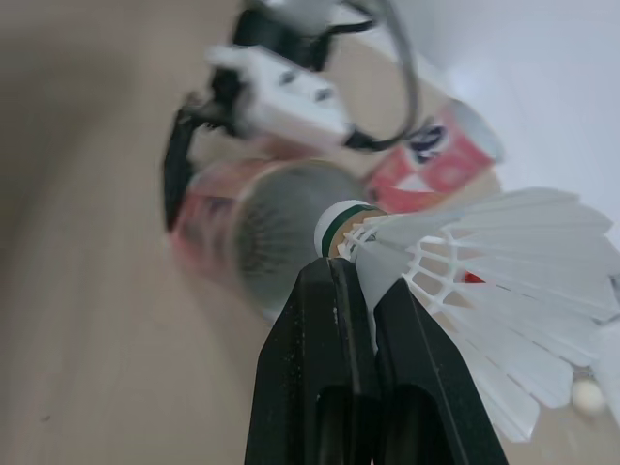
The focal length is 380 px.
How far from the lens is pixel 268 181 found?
150 mm

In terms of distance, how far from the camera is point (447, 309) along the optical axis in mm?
121

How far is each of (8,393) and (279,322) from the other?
0.179 metres

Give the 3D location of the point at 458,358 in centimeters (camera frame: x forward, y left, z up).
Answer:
(6.3, -2.4, -2.1)

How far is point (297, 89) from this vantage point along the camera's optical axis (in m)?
0.179

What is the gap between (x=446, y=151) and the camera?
32.4cm

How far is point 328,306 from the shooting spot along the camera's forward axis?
0.068 meters

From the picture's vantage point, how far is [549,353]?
11.5 cm

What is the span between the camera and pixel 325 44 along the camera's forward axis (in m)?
0.225

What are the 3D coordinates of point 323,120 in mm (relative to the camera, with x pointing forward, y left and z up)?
(178, -5, 54)

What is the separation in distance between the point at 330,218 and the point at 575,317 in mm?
80

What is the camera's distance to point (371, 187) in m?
0.369

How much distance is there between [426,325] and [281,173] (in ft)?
0.322

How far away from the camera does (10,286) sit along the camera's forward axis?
0.637 ft

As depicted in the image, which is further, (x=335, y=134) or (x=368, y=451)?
(x=335, y=134)

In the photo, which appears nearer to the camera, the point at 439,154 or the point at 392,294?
the point at 392,294

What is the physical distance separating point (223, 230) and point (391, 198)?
9.43 inches

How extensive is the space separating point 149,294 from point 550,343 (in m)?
0.211

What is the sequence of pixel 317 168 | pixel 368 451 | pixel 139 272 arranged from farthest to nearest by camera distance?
1. pixel 139 272
2. pixel 317 168
3. pixel 368 451

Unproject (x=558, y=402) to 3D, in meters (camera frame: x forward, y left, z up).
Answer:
(0.119, -0.078, -0.053)

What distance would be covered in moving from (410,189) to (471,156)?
6.1 centimetres

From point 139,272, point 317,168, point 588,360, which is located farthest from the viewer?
point 139,272

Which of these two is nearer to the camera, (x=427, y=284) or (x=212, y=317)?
(x=427, y=284)
